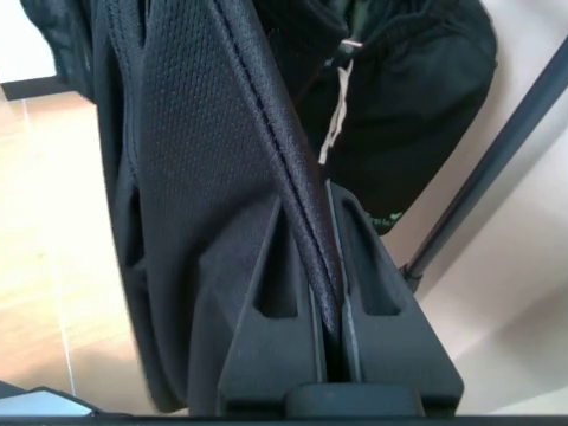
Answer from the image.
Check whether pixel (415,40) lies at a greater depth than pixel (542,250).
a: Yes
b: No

b

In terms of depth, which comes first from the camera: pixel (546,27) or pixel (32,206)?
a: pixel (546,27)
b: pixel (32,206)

a

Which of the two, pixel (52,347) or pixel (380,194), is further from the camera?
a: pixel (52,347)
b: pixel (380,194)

a

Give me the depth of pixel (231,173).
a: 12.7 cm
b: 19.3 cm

a

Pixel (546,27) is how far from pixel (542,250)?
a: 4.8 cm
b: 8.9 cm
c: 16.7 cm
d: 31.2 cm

d

